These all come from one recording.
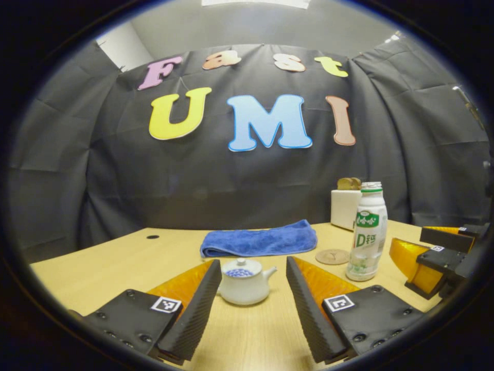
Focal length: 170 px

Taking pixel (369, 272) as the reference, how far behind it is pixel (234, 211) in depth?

49.8 centimetres.

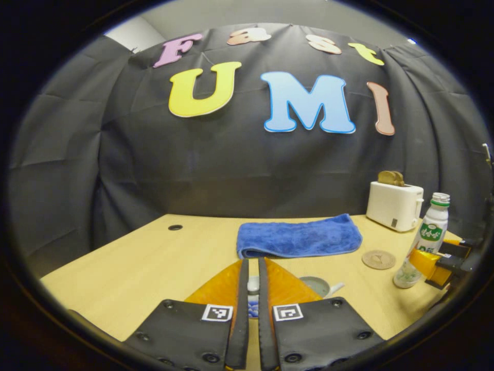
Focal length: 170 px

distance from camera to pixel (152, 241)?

40.7 centimetres.

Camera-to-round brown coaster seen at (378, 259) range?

23.6 centimetres.

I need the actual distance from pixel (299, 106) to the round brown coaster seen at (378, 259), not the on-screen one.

58.4 centimetres.

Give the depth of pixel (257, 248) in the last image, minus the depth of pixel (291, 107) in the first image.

-29.7 centimetres.

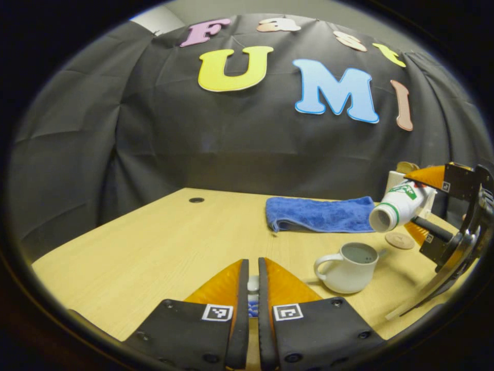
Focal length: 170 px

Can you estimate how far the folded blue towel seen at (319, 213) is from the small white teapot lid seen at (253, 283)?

32.3 centimetres.

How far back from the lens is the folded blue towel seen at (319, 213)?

36.8 centimetres.

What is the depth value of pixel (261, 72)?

49.4 centimetres.

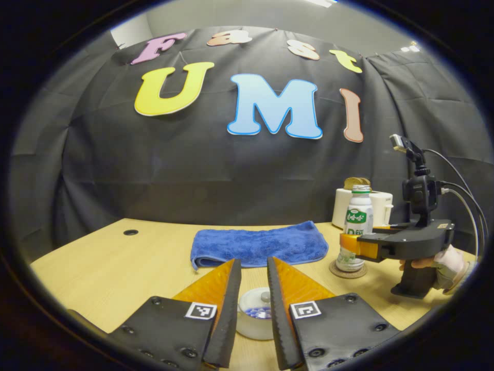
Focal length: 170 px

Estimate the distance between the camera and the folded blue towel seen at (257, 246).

34.3 centimetres.

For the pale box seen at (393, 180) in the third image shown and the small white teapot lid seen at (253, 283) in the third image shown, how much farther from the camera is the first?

34.3 centimetres.

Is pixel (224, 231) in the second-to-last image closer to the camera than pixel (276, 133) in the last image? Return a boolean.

True

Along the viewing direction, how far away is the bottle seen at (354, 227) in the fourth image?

22.1 centimetres.

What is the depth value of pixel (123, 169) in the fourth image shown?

50.9 centimetres.

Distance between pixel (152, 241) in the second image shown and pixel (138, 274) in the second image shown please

18.0 centimetres.

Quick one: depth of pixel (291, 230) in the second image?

41.3 centimetres.

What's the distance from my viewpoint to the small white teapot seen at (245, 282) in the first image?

18.1 centimetres.

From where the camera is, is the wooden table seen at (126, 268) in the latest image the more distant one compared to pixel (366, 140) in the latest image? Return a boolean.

False

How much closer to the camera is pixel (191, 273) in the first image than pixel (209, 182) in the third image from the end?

51.0 centimetres.

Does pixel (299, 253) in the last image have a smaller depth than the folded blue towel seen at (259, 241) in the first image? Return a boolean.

True

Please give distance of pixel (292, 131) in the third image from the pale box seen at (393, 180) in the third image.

44.5 centimetres.

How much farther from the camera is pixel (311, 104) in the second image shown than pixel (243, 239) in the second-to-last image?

19.9 centimetres.

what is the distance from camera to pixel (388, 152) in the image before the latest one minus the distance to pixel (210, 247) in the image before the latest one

20.4 centimetres.

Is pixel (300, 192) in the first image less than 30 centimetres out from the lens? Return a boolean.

False

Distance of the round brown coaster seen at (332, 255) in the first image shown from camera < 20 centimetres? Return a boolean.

False

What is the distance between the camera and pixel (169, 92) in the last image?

49.0 centimetres.

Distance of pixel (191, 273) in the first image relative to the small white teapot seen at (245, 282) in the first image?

10.3 centimetres.

